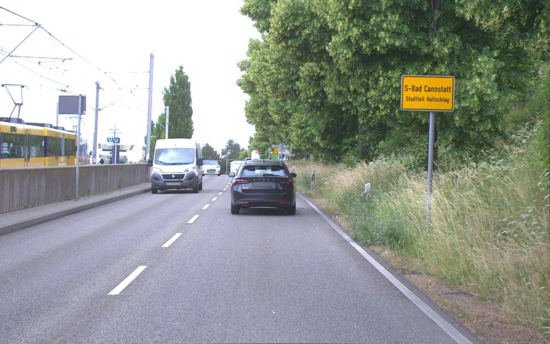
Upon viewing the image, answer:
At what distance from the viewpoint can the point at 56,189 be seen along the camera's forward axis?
91.8 ft

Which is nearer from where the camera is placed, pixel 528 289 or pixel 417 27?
pixel 528 289

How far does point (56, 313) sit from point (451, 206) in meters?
8.53

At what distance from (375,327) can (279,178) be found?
53.2 feet

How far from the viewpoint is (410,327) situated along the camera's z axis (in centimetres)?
911

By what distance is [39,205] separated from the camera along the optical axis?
25.5 meters

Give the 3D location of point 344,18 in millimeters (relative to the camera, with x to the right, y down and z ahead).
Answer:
(1638, -3417, 22508)

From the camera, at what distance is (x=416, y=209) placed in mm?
17807

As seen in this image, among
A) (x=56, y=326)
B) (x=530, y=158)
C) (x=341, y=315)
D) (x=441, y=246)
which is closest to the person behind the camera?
(x=56, y=326)

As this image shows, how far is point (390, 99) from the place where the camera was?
2237cm

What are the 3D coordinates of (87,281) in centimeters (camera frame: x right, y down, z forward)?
(-231, 139, 1218)

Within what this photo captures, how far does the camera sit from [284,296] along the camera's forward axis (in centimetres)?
1114

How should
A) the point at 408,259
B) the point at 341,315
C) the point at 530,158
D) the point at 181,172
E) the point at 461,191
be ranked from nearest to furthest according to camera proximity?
the point at 341,315 < the point at 408,259 < the point at 461,191 < the point at 530,158 < the point at 181,172

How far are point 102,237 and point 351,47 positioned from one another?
23.7 ft

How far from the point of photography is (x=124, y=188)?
1609 inches

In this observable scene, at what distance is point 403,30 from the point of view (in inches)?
868

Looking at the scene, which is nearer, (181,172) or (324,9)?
(324,9)

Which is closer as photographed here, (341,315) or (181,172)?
(341,315)

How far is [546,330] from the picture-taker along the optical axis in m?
9.09

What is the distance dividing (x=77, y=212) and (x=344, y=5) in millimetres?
9267

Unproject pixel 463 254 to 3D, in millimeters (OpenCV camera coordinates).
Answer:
(2487, 1113, 12857)

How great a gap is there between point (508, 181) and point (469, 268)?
6.69 m

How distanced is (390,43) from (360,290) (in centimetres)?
1121
